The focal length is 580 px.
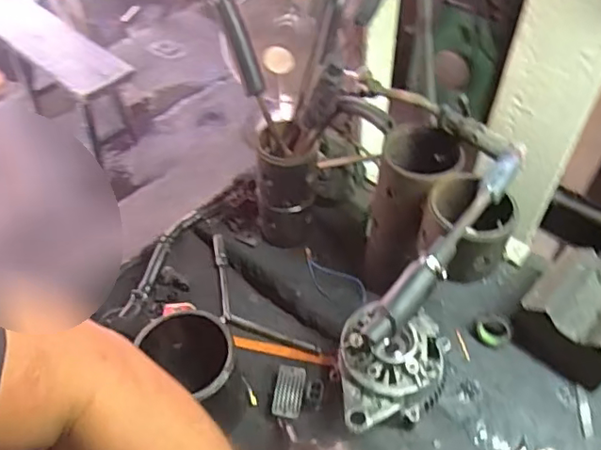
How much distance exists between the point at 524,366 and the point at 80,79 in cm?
189.8

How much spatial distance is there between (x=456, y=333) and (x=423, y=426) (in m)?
0.139

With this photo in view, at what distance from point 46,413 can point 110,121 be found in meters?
2.206

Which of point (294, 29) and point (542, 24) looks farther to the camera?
point (294, 29)

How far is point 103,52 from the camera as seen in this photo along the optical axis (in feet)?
7.089

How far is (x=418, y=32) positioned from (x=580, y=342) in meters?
0.408

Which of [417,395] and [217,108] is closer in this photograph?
[417,395]

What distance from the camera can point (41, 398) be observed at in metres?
0.324

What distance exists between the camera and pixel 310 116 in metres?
0.654

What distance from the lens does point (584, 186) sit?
1198mm

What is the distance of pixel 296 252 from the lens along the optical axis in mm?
824

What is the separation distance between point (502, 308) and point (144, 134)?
7.203 ft

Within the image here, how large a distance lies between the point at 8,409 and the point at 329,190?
1.959 feet

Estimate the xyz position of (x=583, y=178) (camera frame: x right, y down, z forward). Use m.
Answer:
(0.582, -0.096, 1.186)

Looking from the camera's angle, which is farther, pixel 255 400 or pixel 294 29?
pixel 294 29

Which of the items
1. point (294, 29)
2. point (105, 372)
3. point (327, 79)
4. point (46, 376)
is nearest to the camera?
point (46, 376)

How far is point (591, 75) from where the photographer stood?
0.765m

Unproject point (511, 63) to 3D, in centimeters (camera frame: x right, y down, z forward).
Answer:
(29.7, -22.7, 81.0)

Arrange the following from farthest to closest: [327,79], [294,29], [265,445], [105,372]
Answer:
1. [294,29]
2. [265,445]
3. [327,79]
4. [105,372]

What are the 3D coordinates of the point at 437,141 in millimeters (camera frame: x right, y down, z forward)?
(157, -95, 660)

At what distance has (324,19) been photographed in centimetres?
65.4

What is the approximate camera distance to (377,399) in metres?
0.628

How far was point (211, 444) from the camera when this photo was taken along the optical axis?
0.402 m
